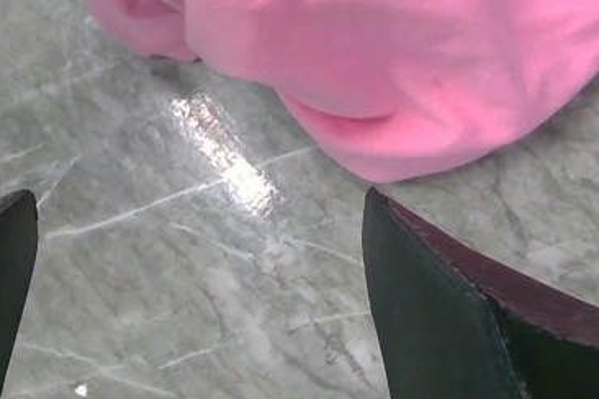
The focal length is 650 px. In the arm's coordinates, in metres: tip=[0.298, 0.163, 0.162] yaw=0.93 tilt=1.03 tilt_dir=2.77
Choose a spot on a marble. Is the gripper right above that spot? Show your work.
Marble: at (197, 380)
Spot straight below the gripper: (346, 200)
Error right in the picture ≈ -0.074 m
Error up in the picture ≈ -0.086 m
Picture right, in the arm's axes = (cos(yaw), sin(yaw)) = (cos(0.93), sin(0.93)) = (0.598, 0.802)
Picture up, in the arm's axes = (-sin(yaw), cos(yaw)) = (-0.802, 0.598)
Move = error right * picture right + error up * picture up = -0.074 * (0.598, 0.802) + (-0.086) * (-0.802, 0.598) = (0.025, -0.111) m
Target = tip + move = (0.298, 0.163) + (0.025, -0.111) = (0.323, 0.052) m
Distance to move = sqrt(0.025^2 + (-0.111)^2) = 0.114 m
Lined up (within 0.02 m)? 0.114 >= 0.02, so no
